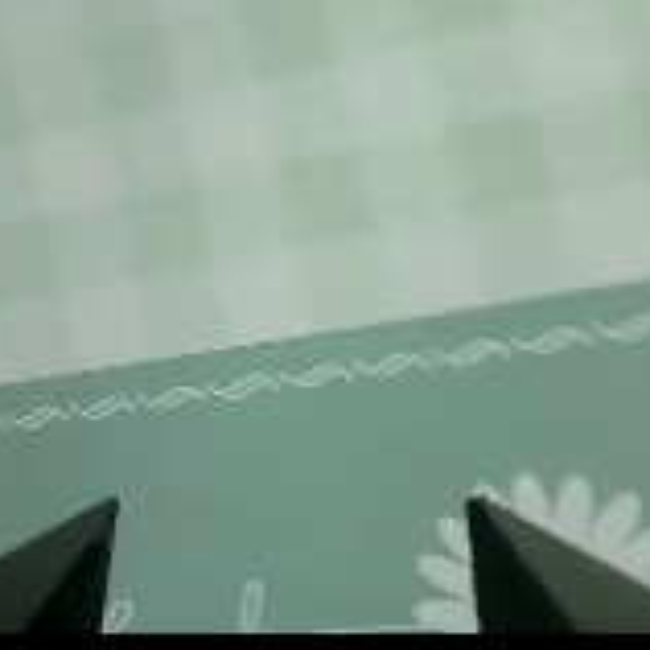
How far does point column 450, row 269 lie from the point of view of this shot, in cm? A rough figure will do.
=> 43 centimetres.
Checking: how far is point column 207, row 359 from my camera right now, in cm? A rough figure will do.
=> 45 centimetres.
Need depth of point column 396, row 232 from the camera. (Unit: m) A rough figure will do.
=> 0.43 metres.
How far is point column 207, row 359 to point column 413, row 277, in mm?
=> 104 millimetres.
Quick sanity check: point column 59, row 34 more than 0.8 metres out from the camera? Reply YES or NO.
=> NO.
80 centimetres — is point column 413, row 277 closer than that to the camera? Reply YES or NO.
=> YES.
